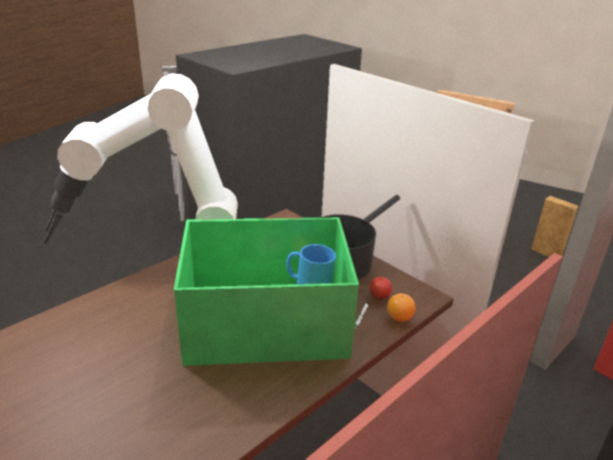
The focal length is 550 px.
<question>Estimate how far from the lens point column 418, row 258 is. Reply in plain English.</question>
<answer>Judging by eye, point column 418, row 258 is 187 cm from the camera.</answer>
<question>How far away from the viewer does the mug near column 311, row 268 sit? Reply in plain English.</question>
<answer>The mug near column 311, row 268 appears at a camera distance of 131 cm.</answer>
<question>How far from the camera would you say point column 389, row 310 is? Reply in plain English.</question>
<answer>Judging by eye, point column 389, row 310 is 144 cm from the camera.</answer>
